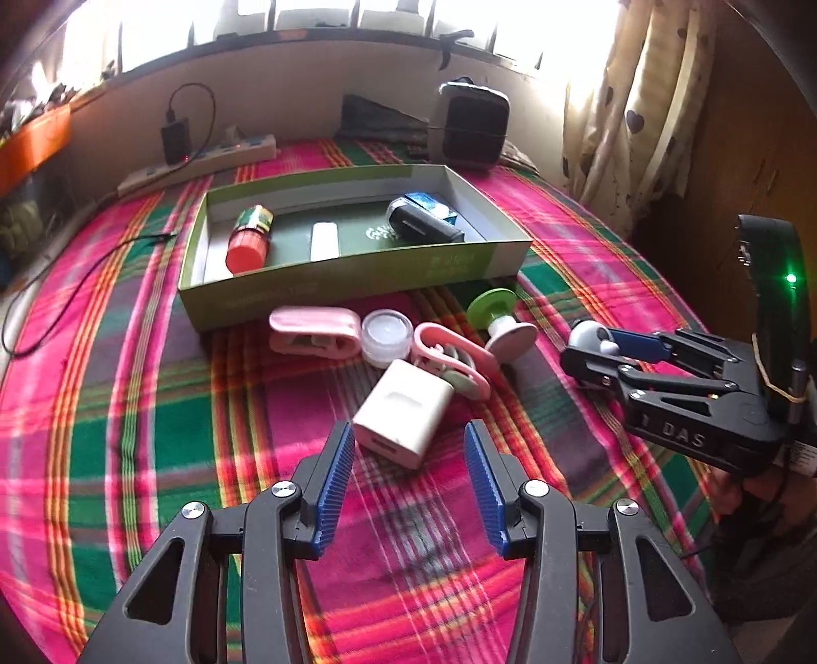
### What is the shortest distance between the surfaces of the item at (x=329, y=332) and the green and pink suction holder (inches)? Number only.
2.5

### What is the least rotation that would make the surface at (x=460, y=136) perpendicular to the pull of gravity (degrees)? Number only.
85

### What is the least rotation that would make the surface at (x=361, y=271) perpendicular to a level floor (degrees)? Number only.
2

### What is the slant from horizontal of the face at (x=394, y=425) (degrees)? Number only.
4

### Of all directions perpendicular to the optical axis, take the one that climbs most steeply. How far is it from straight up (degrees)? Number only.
47

